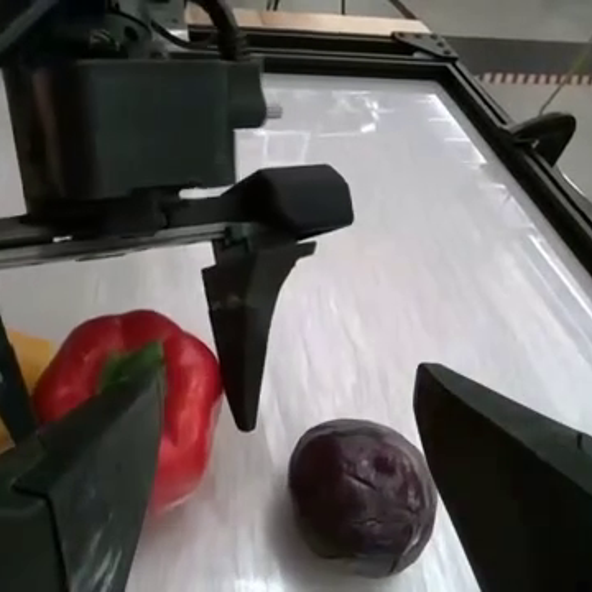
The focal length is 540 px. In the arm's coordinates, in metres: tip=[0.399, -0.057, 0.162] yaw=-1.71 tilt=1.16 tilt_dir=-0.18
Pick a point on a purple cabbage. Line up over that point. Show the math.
Purple cabbage: pixel (364, 492)
Where the gripper would land: below the picture
Error right in the picture ≈ 0.047 m
Error up in the picture ≈ 0.032 m
Picture right, in the arm's axes = (cos(yaw), sin(yaw)) = (cos(-1.71), sin(-1.71)) = (-0.139, -0.990)
Picture up, in the arm's axes = (-sin(yaw), cos(yaw)) = (0.990, -0.139)
Move = error right * picture right + error up * picture up = 0.047 * (-0.139, -0.990) + 0.032 * (0.990, -0.139) = (0.025, -0.051) m
Goal = tip + move = (0.399, -0.057) + (0.025, -0.051) = (0.424, -0.108) m
Distance to move = sqrt(0.025^2 + (-0.051)^2) = 0.057 m
Lined up before moving (within 0.02 m)? 0.057 >= 0.02, so no
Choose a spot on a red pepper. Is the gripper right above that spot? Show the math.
Red pepper: pixel (186, 395)
Where the gripper would land: below the picture
Error right in the picture ≈ -0.023 m
Error up in the picture ≈ 0.058 m
Picture right, in the arm's axes = (cos(yaw), sin(yaw)) = (cos(-1.71), sin(-1.71)) = (-0.139, -0.990)
Picture up, in the arm's axes = (-sin(yaw), cos(yaw)) = (0.990, -0.139)
Move = error right * picture right + error up * picture up = -0.023 * (-0.139, -0.990) + 0.058 * (0.990, -0.139) = (0.061, 0.015) m
Goal = tip + move = (0.399, -0.057) + (0.061, 0.015) = (0.460, -0.042) m
Distance to move = sqrt(0.061^2 + 0.015^2) = 0.063 m
Lined up (within 0.02 m)? 0.063 >= 0.02, so no
